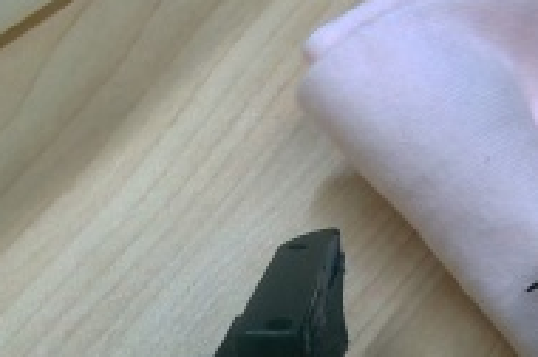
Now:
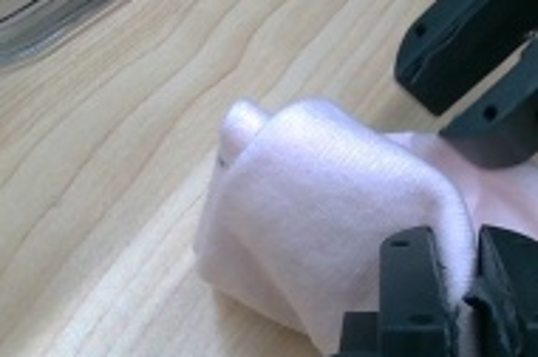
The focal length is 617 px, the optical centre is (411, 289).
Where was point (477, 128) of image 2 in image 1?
moved
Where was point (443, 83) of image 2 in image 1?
moved
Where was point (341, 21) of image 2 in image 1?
out of view
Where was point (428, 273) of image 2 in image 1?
moved
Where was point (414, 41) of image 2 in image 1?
moved
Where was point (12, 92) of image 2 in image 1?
out of view
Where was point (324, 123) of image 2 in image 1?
moved
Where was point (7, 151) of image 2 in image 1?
out of view
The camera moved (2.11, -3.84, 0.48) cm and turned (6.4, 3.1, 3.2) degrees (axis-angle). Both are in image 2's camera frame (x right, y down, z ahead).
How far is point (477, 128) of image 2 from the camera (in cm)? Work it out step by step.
Same point in image 1: it moved, so can't triangulate
Estimated depth ≈ 12.9 cm
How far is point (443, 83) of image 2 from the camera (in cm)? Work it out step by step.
Same point in image 1: it moved, so can't triangulate
Estimated depth ≈ 14.3 cm
